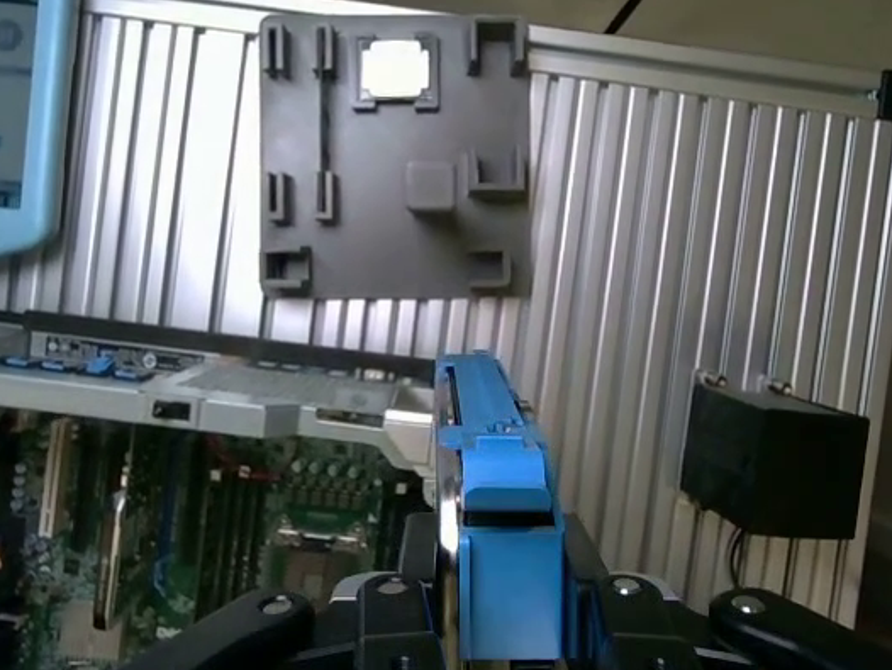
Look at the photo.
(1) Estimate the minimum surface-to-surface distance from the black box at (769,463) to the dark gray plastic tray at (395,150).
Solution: 5.7 inches
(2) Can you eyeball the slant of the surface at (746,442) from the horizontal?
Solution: 84°
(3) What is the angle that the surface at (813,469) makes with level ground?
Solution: 9°
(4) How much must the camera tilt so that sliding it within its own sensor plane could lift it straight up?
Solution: 85°
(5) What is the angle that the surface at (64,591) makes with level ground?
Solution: 3°
